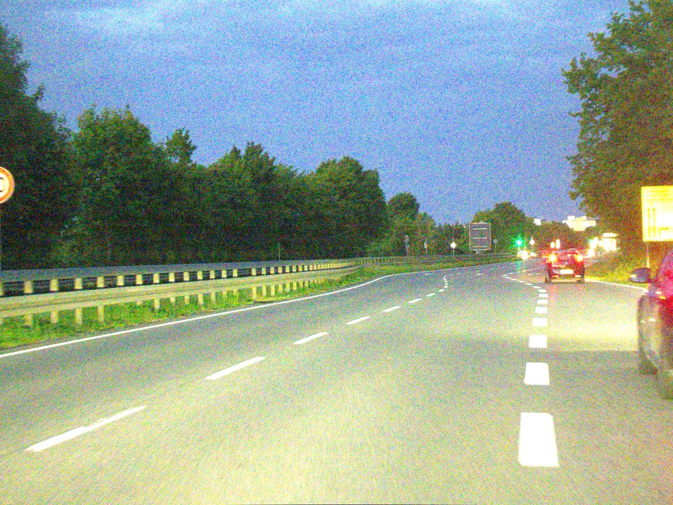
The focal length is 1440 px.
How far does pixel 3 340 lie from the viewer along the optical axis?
71.1ft

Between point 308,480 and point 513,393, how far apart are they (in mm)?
6085

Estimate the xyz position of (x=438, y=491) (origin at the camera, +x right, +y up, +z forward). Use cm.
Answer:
(64, -147, 895)

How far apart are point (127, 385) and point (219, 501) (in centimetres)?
726

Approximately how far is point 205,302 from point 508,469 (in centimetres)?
2466

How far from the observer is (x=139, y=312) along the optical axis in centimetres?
2878

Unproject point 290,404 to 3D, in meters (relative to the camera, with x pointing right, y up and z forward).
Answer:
(-0.44, -1.45, 13.87)

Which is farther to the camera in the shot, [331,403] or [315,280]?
[315,280]

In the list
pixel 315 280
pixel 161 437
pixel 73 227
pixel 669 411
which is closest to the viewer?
pixel 161 437

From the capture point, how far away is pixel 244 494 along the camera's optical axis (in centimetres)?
877

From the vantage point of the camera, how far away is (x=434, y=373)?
679 inches

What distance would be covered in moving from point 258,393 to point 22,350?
22.7 ft

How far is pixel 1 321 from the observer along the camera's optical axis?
24161mm

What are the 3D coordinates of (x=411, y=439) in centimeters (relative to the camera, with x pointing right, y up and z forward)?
(59, -146, 1130)

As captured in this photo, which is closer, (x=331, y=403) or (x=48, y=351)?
(x=331, y=403)

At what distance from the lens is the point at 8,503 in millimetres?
8475

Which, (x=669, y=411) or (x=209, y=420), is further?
(x=669, y=411)

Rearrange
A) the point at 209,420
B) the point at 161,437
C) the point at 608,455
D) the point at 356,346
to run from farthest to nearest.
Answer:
the point at 356,346 → the point at 209,420 → the point at 161,437 → the point at 608,455

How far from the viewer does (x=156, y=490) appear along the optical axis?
29.3ft

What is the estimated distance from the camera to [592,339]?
2326cm

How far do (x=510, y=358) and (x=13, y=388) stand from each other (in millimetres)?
7049

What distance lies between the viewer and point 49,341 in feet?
74.2

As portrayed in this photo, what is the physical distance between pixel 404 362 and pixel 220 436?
24.1ft
